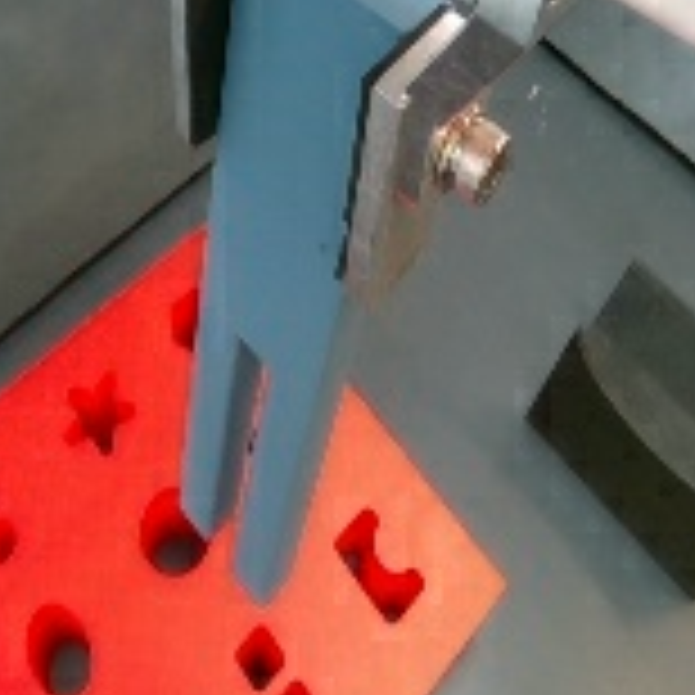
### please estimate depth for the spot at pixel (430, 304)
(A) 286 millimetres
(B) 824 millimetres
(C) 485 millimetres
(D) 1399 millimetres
C

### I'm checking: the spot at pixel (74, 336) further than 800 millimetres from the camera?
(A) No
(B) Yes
A

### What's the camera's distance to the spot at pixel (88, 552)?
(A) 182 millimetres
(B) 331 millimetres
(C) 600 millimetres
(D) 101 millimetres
B

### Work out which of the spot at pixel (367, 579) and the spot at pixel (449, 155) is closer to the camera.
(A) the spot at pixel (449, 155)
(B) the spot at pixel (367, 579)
A

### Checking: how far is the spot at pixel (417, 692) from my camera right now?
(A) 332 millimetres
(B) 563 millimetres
A

